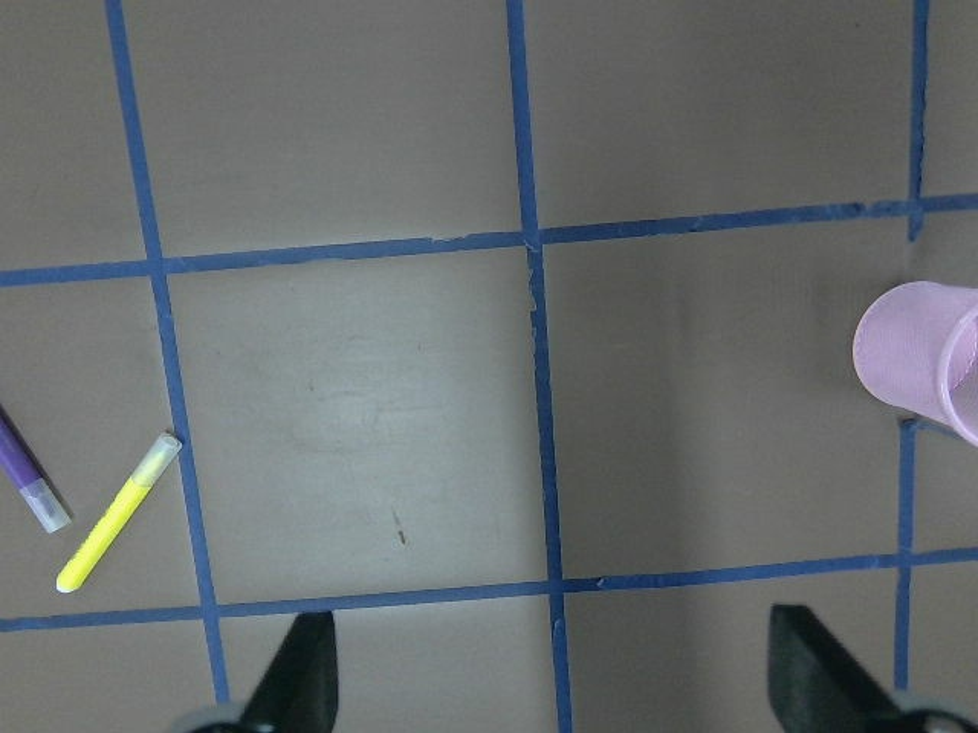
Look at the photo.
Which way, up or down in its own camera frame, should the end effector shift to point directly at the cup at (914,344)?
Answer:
up
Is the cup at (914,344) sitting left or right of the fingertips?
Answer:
right
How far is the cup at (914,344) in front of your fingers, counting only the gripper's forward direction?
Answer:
24 centimetres
